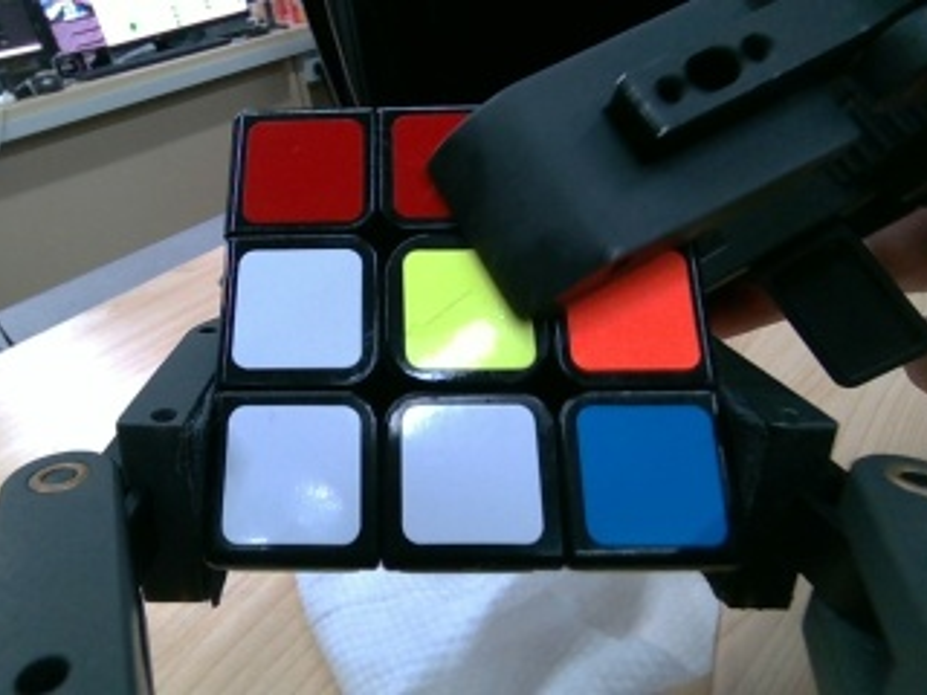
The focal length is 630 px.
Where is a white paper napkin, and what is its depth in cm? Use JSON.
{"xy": [569, 632], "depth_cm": 19.2}
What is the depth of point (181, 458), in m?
0.07
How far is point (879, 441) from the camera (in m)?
0.24
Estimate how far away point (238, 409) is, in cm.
7.8
